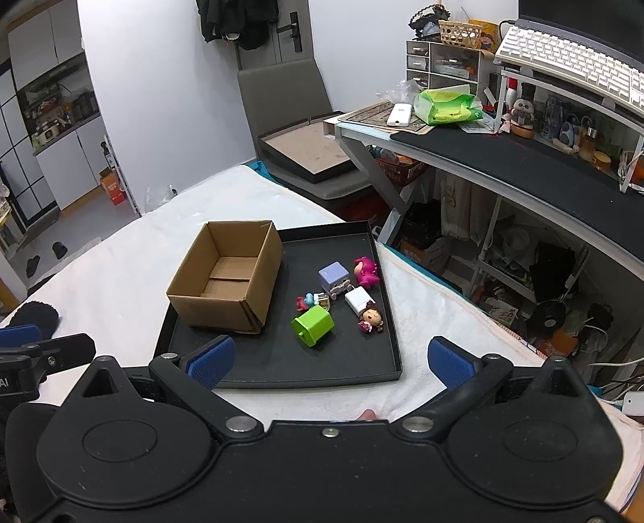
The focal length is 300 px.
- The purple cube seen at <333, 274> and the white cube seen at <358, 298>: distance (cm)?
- 6.1 cm.
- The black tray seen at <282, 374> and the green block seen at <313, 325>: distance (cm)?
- 9.2 cm.
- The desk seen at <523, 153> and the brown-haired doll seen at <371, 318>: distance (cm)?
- 41.6 cm.
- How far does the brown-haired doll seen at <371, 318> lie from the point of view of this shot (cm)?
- 46.8 cm.
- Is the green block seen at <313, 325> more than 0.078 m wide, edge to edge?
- No.
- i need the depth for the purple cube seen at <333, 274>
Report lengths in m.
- 0.523 m.
